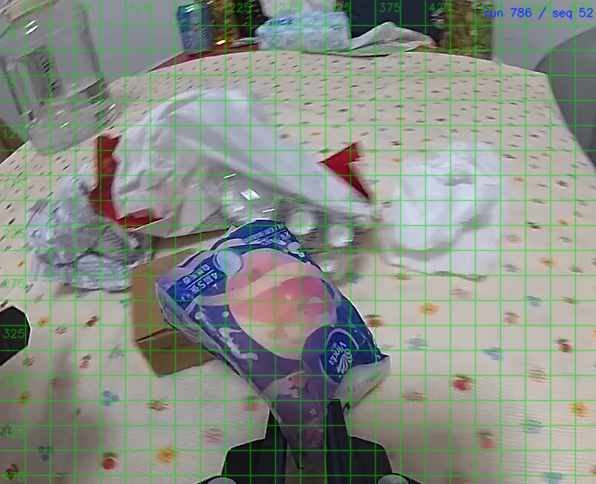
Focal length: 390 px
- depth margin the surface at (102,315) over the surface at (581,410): 6.7 centimetres
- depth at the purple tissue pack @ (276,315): 11.5 centimetres
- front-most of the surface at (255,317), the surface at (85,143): the surface at (255,317)
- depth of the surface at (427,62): 48.7 centimetres
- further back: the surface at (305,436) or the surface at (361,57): the surface at (361,57)
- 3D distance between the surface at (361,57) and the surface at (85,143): 37.2 centimetres
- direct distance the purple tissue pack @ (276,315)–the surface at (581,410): 12.8 centimetres
